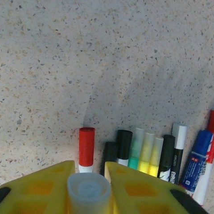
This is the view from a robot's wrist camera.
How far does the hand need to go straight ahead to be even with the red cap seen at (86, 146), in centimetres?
~7.2 cm
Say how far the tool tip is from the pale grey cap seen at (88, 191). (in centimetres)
~2.9 cm
